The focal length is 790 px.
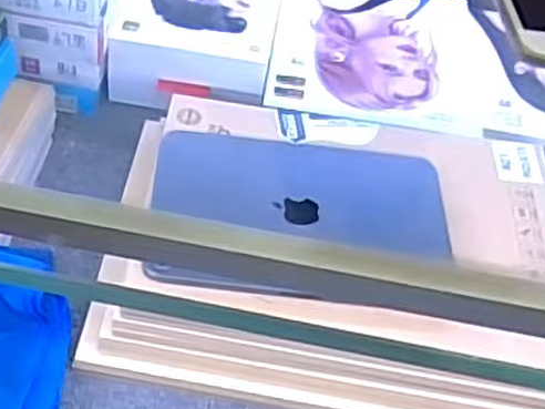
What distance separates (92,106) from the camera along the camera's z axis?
685 mm

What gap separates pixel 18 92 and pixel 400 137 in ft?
1.02

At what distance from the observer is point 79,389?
505 mm

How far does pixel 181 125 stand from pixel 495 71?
30.1 centimetres

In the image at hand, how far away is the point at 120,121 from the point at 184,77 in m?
0.07

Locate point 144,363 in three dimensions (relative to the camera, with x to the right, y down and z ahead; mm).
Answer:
(-84, 104, 512)

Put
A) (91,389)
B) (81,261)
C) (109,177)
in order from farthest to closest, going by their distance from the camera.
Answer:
(109,177)
(81,261)
(91,389)

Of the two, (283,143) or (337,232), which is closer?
(337,232)

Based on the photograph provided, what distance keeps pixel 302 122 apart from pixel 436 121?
120mm

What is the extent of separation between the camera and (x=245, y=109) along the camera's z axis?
1.966 feet

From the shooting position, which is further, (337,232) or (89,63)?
(89,63)

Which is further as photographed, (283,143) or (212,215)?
(283,143)

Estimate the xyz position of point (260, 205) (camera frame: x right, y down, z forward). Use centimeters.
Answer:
(-0.8, 0.1, 52.5)

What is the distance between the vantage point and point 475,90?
2.280 ft

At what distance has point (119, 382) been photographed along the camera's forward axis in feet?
1.69

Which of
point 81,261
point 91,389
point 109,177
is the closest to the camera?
point 91,389

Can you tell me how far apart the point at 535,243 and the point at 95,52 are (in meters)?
0.36

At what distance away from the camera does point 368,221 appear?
53.2 centimetres

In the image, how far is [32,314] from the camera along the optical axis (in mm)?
478

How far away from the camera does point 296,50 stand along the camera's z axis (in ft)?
2.26

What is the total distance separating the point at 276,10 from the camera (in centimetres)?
72.1

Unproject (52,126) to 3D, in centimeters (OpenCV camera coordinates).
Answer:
(-18.3, -6.5, 64.3)

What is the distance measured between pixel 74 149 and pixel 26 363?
0.22 meters
